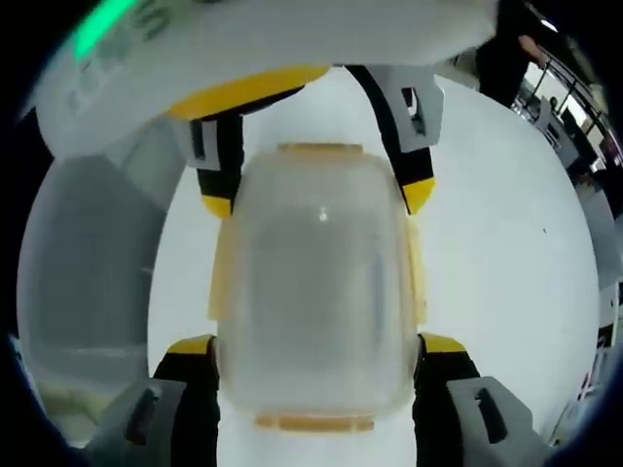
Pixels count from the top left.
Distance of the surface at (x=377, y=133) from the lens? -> 0.247 meters
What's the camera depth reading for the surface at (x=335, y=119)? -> 0.257 meters
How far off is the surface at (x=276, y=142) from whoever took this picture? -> 0.239 meters
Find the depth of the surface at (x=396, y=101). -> 0.063 meters
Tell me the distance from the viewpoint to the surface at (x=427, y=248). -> 0.186 meters
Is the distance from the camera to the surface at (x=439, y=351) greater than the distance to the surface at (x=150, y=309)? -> no
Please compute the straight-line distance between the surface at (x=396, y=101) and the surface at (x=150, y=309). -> 0.268 meters
